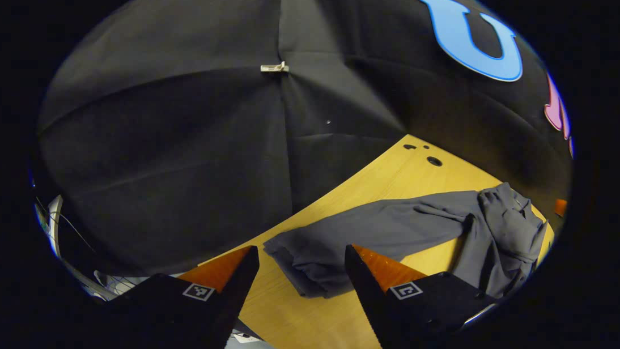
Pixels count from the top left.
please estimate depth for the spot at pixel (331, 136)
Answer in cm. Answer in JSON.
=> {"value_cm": 66.6}
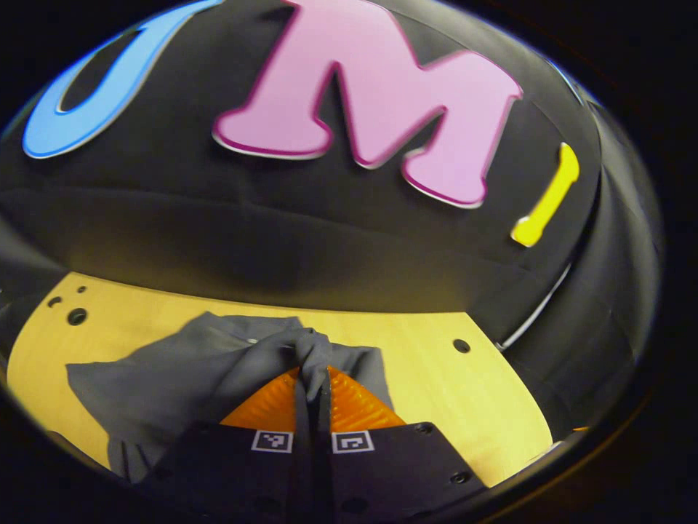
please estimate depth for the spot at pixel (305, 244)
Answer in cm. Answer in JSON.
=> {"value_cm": 29.8}
